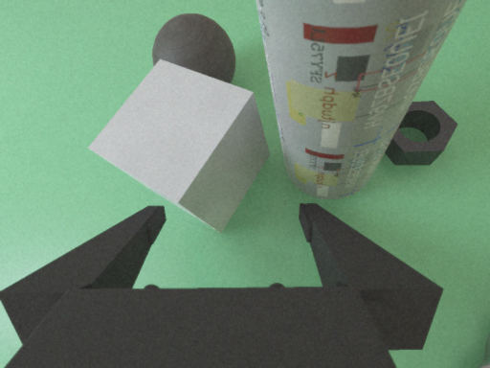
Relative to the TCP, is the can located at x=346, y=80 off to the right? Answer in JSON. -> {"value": true}
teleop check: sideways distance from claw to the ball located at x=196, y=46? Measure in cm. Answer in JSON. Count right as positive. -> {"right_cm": -2.2}
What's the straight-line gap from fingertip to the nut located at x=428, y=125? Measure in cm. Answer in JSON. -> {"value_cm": 12.4}
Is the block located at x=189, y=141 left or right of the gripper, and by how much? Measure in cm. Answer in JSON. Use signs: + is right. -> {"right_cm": -1.8}
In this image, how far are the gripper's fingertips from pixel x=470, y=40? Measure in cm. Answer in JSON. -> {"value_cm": 19.5}
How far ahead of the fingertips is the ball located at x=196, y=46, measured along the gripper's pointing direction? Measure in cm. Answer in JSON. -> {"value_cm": 4.5}
